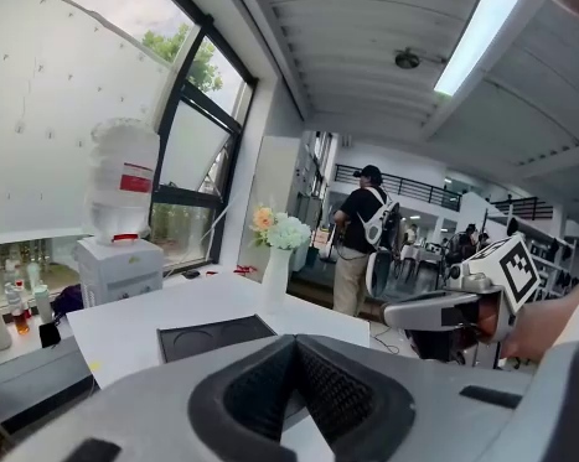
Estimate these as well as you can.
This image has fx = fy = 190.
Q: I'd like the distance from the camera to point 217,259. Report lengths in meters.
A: 2.05
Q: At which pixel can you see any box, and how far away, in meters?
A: 215,335, 0.35 m
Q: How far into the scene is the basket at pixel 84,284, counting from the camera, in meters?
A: not in this picture
